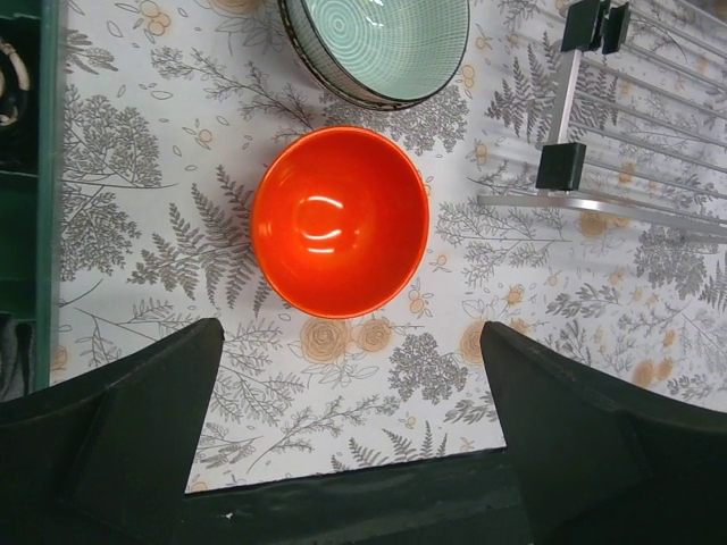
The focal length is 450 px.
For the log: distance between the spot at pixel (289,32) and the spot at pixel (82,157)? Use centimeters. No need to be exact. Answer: About 13 centimeters.
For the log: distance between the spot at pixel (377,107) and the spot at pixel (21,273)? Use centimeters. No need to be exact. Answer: About 21 centimeters.
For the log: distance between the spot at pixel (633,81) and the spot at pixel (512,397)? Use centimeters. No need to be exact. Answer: About 42 centimeters.
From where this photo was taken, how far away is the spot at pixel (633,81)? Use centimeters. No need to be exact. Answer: Maybe 41 centimeters.
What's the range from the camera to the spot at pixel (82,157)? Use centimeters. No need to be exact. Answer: The camera is 25 centimeters from the spot at pixel (82,157).
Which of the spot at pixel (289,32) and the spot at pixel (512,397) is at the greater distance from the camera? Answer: The spot at pixel (289,32).
